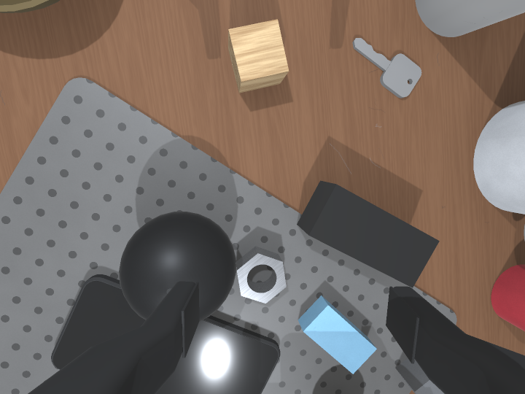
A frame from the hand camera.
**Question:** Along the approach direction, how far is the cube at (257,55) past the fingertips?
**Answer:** 9.4 cm.

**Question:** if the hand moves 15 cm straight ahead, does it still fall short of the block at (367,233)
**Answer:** no

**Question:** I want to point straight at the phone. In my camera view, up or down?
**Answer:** Down, toward the phone.

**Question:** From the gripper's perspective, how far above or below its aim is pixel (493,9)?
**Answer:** 12.9 cm up in the wrist view.

